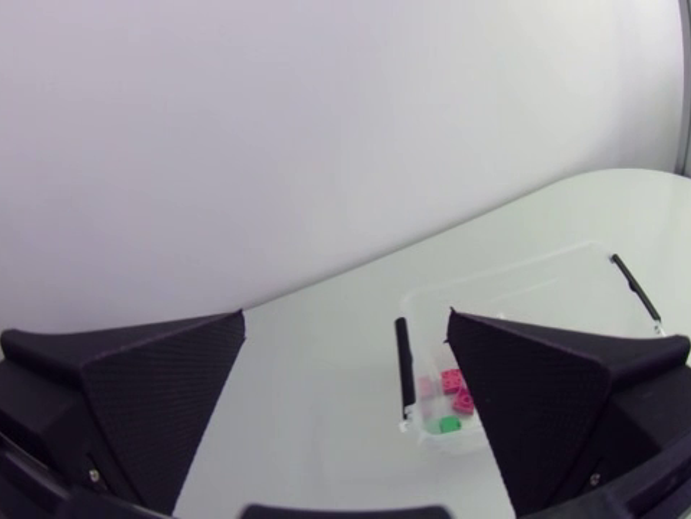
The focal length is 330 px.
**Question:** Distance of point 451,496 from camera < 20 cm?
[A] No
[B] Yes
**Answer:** A

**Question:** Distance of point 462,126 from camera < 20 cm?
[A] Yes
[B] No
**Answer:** B

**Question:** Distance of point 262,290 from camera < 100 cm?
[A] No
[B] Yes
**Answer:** B

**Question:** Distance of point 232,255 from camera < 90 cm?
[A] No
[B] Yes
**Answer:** B

